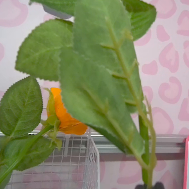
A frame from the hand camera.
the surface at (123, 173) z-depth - 39.5 centimeters
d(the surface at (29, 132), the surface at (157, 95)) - 27.9 centimeters
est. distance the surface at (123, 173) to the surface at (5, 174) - 23.7 centimeters
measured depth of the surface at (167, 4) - 43.3 centimeters
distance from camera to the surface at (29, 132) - 22.6 centimeters
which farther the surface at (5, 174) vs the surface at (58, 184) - The surface at (58, 184)
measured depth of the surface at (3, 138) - 21.8 centimeters
